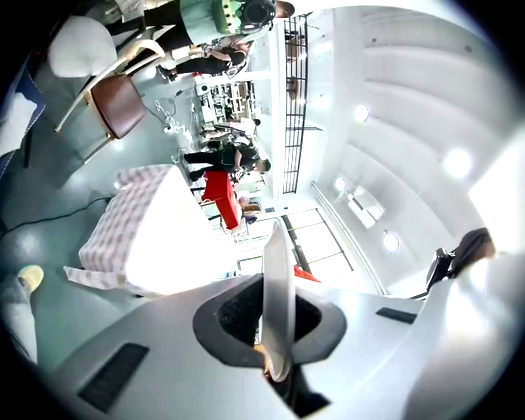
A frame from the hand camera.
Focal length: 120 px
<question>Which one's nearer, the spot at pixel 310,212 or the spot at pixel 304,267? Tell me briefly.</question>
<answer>Going with the spot at pixel 304,267.</answer>
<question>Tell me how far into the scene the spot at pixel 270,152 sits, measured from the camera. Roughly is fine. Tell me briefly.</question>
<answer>I'd estimate 5.0 metres.</answer>
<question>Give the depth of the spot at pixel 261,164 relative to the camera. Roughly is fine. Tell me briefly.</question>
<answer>Close to 2.1 metres.</answer>
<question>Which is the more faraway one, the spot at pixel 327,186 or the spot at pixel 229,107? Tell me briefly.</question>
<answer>The spot at pixel 327,186.</answer>
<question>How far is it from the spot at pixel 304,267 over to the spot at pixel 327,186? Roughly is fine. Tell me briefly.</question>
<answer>4.6 metres or so.</answer>
